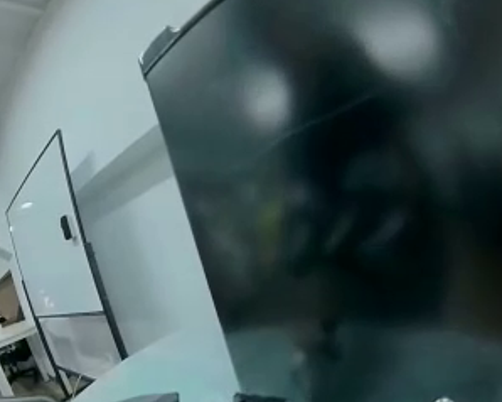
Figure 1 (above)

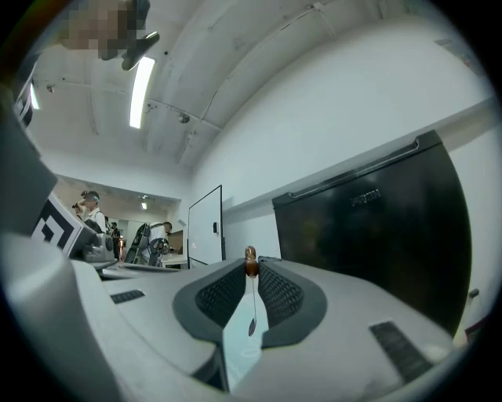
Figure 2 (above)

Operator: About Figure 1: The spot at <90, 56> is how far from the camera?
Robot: 44.3 inches.
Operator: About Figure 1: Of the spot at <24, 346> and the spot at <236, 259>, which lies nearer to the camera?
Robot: The spot at <236, 259>.
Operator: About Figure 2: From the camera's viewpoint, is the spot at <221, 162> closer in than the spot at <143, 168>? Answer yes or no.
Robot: Yes.
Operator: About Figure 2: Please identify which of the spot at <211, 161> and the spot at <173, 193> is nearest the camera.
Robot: The spot at <211, 161>.
